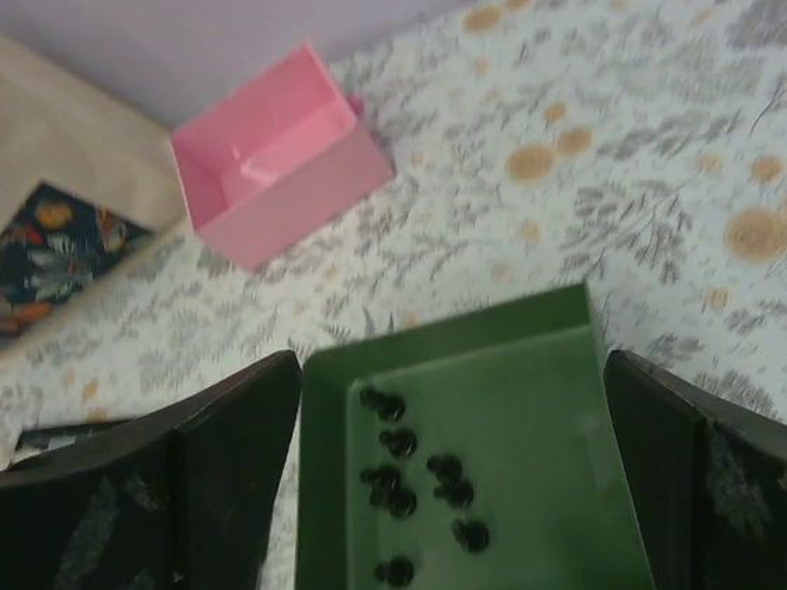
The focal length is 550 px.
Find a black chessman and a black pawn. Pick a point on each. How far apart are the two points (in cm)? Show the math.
Black chessman: at (385, 405), depth ≈ 39.4 cm
Black pawn: at (395, 573), depth ≈ 34.3 cm
Difference in the image plane ≈ 9.7 cm
Depth difference = 39.4 - 34.3 = 5.1 cm
Straight-line distance = sqrt(difference in the image plane^2 + depth difference^2) = sqrt(9.7^2 + 5.1^2) = 11.0 cm
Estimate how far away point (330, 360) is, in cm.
38.6
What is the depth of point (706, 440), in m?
0.092
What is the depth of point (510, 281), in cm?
41.5
